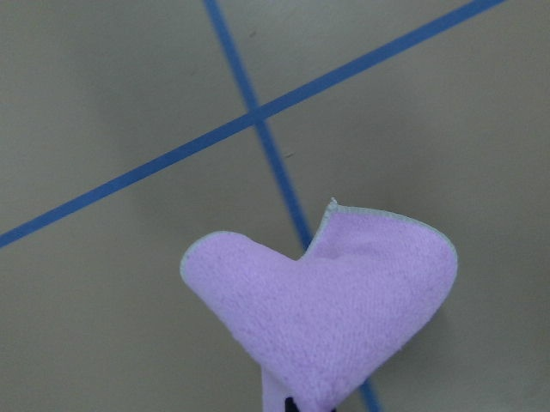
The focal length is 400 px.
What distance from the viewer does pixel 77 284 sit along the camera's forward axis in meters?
0.335

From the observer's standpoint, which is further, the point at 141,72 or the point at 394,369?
the point at 141,72

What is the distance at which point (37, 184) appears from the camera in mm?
340

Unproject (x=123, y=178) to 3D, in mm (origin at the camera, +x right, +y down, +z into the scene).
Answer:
(-126, -22, 327)

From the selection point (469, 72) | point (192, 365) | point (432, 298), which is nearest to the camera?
point (432, 298)

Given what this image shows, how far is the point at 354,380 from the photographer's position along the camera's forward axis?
0.571 feet

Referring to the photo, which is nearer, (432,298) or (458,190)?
(432,298)

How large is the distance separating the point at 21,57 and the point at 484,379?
453mm

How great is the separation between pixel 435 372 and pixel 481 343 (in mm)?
40

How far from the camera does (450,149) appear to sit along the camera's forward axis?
291 millimetres

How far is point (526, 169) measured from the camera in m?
0.284

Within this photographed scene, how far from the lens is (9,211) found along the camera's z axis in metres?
0.344

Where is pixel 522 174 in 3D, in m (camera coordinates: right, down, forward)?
(0.177, -0.022, 0.284)

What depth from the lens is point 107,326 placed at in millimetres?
332

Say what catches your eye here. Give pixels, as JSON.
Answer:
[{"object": "cloth", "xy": [334, 299]}]

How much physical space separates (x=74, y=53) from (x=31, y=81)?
0.046 metres

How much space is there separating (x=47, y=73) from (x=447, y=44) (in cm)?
32.2

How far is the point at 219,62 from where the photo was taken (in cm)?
31.4
